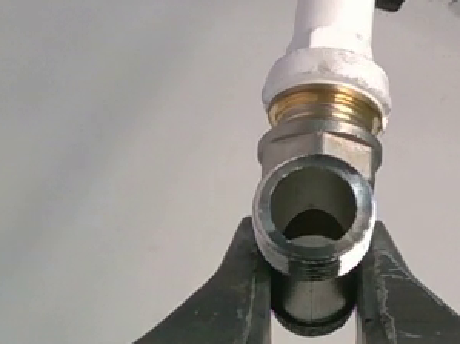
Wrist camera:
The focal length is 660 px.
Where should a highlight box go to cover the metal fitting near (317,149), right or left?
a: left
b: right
b
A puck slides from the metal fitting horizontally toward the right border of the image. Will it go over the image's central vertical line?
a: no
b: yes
a
